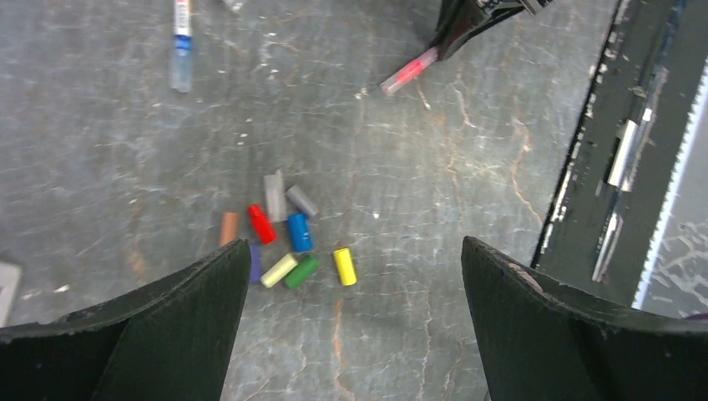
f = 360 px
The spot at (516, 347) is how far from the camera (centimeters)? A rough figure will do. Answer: ~10 centimetres
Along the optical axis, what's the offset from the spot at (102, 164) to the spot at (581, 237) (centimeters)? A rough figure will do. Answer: ~7 centimetres
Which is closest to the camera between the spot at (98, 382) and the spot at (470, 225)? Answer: the spot at (98, 382)
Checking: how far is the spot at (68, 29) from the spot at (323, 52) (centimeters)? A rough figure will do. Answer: ~20 centimetres
